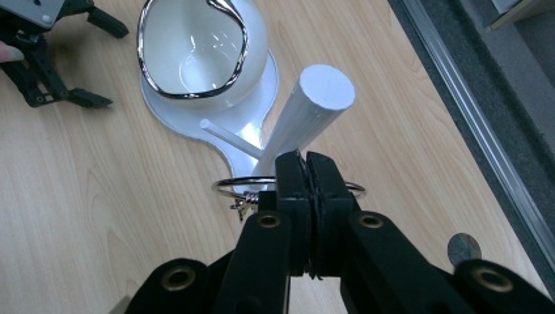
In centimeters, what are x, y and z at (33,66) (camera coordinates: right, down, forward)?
(-23.7, -9.0, 27.5)

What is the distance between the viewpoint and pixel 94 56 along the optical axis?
0.35 metres

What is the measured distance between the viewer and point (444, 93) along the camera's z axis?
44.84 inches

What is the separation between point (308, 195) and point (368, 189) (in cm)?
30.0

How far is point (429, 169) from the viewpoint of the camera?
38.6cm

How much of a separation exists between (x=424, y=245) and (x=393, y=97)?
20.3 centimetres

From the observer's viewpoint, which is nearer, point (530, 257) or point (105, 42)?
point (105, 42)

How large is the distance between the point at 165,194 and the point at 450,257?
14.37 inches

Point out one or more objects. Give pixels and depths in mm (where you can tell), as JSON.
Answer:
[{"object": "upright post", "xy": [325, 89], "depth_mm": 94}, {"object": "metal rail", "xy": [458, 98], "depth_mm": 1144}, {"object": "silver key ring", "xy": [223, 185]}]

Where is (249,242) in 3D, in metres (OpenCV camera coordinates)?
(-0.006, 0.020, 0.065)

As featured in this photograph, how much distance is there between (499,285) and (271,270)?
45 millimetres

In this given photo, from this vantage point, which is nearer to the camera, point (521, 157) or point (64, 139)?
point (64, 139)

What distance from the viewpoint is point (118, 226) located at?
0.31m

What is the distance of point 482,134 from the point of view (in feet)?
3.70

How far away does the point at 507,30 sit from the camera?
4.154 ft

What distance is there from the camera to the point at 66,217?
301 mm

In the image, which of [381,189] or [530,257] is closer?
[381,189]

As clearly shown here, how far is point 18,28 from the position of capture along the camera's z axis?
0.831 ft
